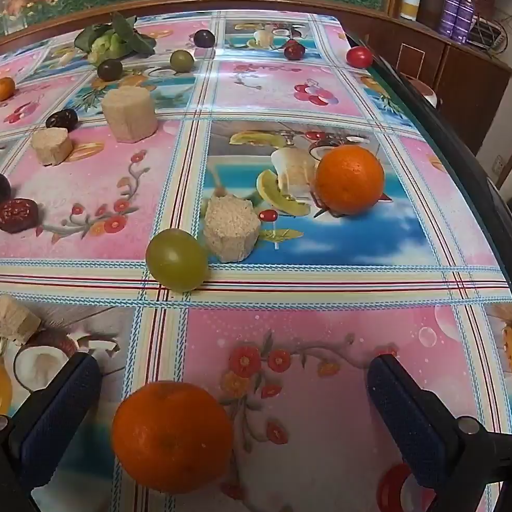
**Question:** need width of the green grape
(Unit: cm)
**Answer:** roughly 2.7 centimetres

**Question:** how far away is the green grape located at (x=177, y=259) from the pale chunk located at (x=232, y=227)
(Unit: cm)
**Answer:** roughly 2.8 centimetres

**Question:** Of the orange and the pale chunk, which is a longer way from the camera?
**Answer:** the pale chunk

